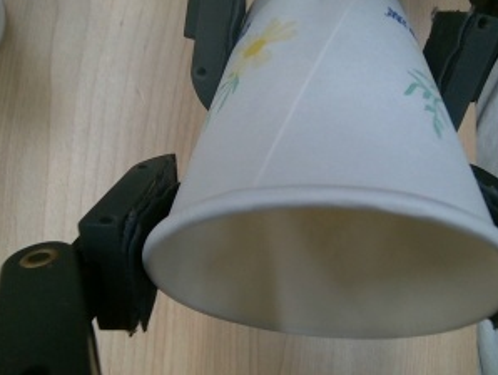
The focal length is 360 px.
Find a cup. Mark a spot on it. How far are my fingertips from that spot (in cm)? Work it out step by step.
Where the fingertips would meet: pixel (298, 180), depth ~ 11.2 cm
Cup: pixel (330, 141), depth ~ 5.2 cm
Forward = object depth - fingertip depth = 5.2 - 11.2 = -6.0 cm
Right of the fingertips ~ -0.1 cm
Down from the fingertips ~ -0.7 cm
Distance = sqrt(forward**2 + right**2 + down**2) = sqrt((-6.0)**2 + (-0.1)**2 + (-0.7)**2) = 6.0 cm
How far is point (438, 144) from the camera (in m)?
0.06
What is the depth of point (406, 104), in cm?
6.1
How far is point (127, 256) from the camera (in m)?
0.07
